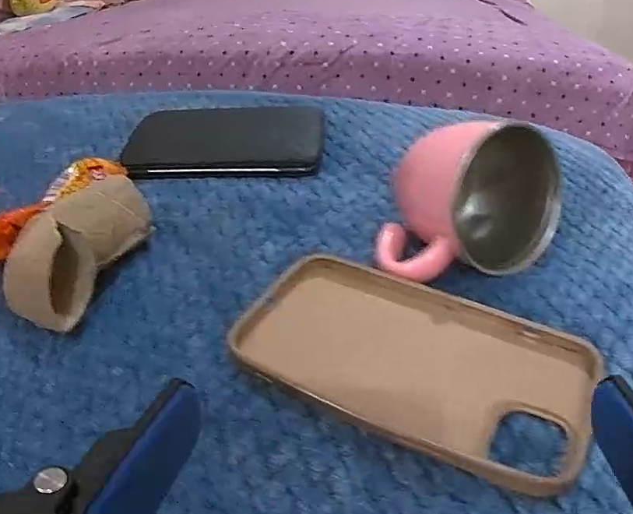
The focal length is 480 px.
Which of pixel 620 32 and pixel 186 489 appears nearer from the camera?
pixel 186 489

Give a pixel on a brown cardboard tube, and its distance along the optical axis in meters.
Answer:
(74, 250), 0.215 meters

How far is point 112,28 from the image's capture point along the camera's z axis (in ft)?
3.692

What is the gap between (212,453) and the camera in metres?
0.163

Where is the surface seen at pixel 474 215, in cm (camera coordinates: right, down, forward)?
(9.1, -2.4, 26.7)

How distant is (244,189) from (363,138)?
0.346 feet

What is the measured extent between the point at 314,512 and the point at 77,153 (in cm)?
34.3

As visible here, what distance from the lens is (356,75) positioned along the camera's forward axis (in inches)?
35.30

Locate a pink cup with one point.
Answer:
[470, 197]

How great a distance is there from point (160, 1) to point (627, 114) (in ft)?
5.524

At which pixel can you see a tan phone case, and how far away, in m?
(392,352), 0.196 m

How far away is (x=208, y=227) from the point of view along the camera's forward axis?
0.282 meters

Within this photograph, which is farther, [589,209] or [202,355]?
[589,209]

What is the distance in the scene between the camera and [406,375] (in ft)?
0.611

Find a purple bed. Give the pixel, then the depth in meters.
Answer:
(315, 55), 0.896 meters

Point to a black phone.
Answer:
(230, 141)

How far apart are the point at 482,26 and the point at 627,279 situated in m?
0.992

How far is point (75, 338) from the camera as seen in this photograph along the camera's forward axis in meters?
0.208

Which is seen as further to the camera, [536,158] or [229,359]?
[536,158]

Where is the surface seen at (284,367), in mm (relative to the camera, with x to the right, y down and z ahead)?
(-14, 45, 193)

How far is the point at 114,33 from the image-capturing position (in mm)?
1051

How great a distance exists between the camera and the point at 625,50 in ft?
6.083
